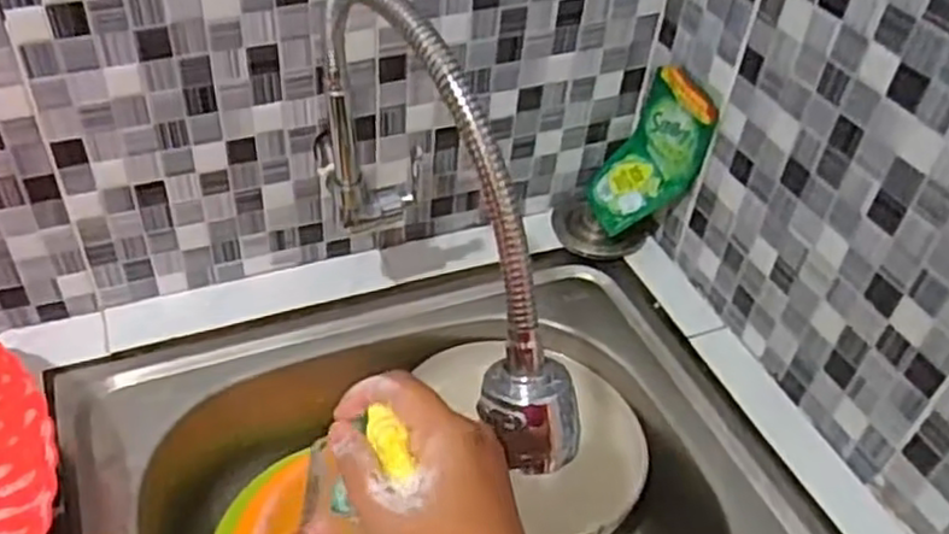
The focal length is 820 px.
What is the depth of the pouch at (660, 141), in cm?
71.7
